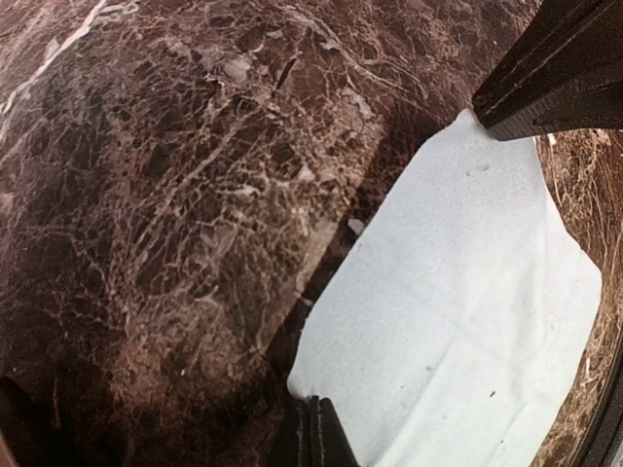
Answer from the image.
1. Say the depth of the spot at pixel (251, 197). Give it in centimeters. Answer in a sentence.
The distance from the camera to the spot at pixel (251, 197) is 11.1 centimeters.
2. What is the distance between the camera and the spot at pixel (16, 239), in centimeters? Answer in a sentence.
The spot at pixel (16, 239) has a depth from the camera of 9.7 centimeters.
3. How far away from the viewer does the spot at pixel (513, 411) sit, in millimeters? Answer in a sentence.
From where the picture was taken, the spot at pixel (513, 411) is about 110 millimeters away.
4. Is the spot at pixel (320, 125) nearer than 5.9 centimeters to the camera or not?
no
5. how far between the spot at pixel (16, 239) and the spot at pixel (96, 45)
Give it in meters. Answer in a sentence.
The estimated distance from the spot at pixel (96, 45) to the spot at pixel (16, 239) is 0.090 meters.
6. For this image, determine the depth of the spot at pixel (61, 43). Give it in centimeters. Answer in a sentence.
Relative to the camera, the spot at pixel (61, 43) sits at a depth of 11.0 centimeters.
